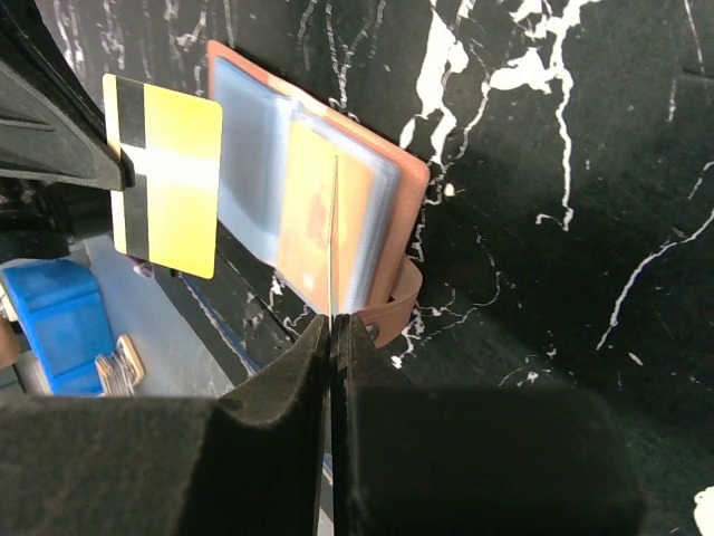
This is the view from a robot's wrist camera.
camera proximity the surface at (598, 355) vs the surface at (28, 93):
The surface at (598, 355)
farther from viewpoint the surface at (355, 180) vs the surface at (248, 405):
The surface at (355, 180)
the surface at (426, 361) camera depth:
19.5 centimetres
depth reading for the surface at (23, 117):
18.5 centimetres
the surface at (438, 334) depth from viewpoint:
18.5 centimetres
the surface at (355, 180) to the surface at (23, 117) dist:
14.4 centimetres
